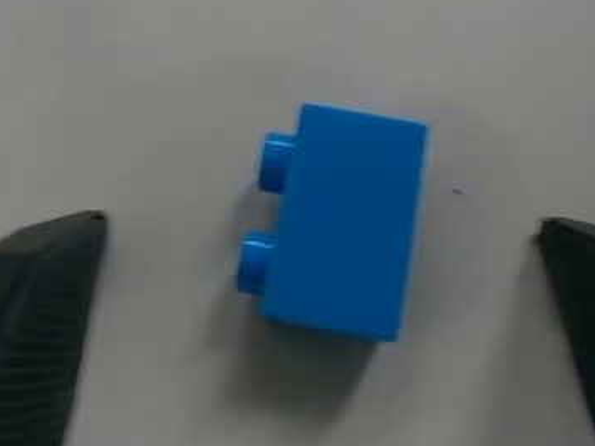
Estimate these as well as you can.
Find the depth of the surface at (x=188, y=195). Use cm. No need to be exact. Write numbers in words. Eleven centimetres.
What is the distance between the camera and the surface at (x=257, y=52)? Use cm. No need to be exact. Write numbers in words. Twelve centimetres.
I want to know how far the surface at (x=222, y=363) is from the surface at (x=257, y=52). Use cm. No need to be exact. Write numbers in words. Five centimetres.
